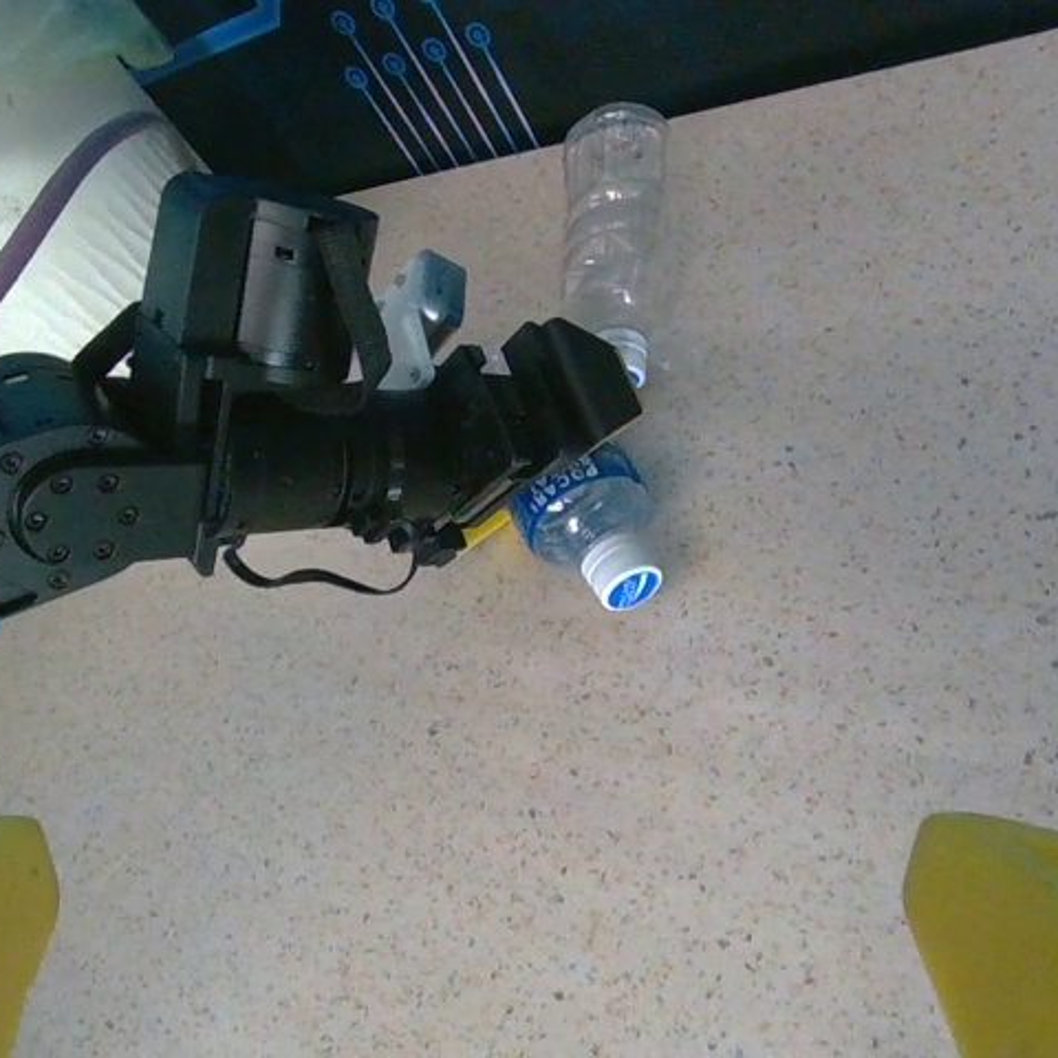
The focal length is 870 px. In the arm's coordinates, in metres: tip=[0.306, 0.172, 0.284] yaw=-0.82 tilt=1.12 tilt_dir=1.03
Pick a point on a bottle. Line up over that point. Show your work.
Bottle: pixel (580, 516)
Spot straight below the gripper: (874, 1025)
Error right in the picture ≈ -0.066 m
Error up in the picture ≈ 0.198 m
Picture right, in the arm's axes = (cos(yaw), sin(yaw)) = (cos(-0.82), sin(-0.82)) = (0.682, -0.731)
Picture up, in the arm's axes = (-sin(yaw), cos(yaw)) = (0.731, 0.682)
Move = error right × picture right + error up × picture up = -0.066 × (0.682, -0.731) + 0.198 × (0.731, 0.682) = (0.100, 0.183) m
Goal = tip + move = (0.306, 0.172) + (0.100, 0.183) = (0.406, 0.355) m
Length of the move = √(0.100² + 0.183²) = 0.209 m
Already lined up (within 0.02 m)? 0.209 ≥ 0.02, so no
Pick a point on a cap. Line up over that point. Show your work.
Cap: pixel (620, 571)
Spot straight below the gripper: (874, 1025)
Error right in the picture ≈ -0.054 m
Error up in the picture ≈ 0.171 m
Picture right, in the arm's axes = (cos(yaw), sin(yaw)) = (cos(-0.82), sin(-0.82)) = (0.682, -0.731)
Picture up, in the arm's axes = (-sin(yaw), cos(yaw)) = (0.731, 0.682)
Move = error right × picture right + error up × picture up = -0.054 × (0.682, -0.731) + 0.171 × (0.731, 0.682) = (0.088, 0.156) m
Goal = tip + move = (0.306, 0.172) + (0.088, 0.156) = (0.394, 0.328) m
Length of the move = √(0.088² + 0.156²) = 0.179 m
Already lined up (within 0.02 m)? 0.179 ≥ 0.02, so no
